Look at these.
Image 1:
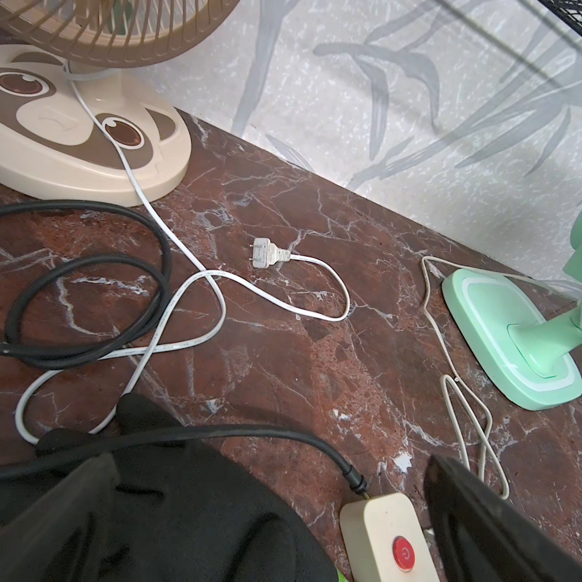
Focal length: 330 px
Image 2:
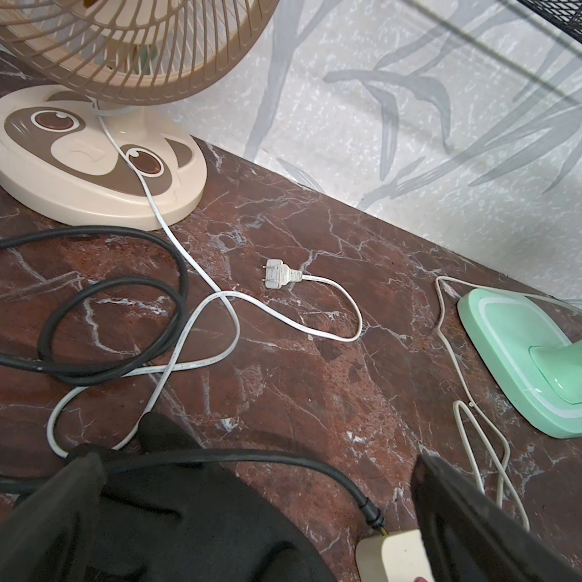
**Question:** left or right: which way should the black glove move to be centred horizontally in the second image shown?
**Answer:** right

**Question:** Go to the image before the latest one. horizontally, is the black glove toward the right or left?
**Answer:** left

